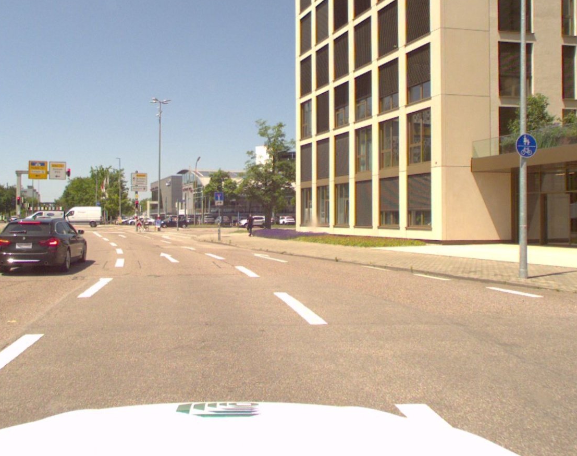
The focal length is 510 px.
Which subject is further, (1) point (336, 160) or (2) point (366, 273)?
(1) point (336, 160)

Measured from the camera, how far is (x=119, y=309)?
7482 mm

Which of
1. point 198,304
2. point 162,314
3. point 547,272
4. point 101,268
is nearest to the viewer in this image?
point 162,314

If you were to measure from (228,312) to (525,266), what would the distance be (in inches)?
463

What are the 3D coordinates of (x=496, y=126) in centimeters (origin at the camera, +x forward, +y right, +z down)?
(2890, 1076, -539)

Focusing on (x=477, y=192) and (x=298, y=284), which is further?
(x=477, y=192)

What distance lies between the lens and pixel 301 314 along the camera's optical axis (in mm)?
7555

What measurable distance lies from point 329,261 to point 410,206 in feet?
45.7

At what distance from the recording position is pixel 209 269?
551 inches

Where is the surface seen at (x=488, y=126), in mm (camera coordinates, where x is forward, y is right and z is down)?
(28727, 10290, -5342)

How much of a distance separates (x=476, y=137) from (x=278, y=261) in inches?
640

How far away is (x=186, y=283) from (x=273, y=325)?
4.42 m

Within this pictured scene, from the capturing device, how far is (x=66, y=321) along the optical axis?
6662mm

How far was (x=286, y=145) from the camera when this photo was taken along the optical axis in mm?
54896

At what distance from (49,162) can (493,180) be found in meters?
39.6

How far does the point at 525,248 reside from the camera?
78.5 ft

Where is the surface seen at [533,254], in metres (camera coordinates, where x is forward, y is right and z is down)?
(21.08, 9.09, 0.94)

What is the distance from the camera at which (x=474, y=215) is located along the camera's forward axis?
2856 centimetres

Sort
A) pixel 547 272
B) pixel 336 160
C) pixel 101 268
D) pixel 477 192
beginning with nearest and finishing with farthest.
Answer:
pixel 101 268 → pixel 547 272 → pixel 477 192 → pixel 336 160

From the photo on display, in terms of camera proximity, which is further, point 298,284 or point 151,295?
point 298,284

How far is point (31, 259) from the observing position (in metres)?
11.6

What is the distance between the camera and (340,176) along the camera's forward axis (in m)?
37.2

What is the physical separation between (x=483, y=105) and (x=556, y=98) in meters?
4.42
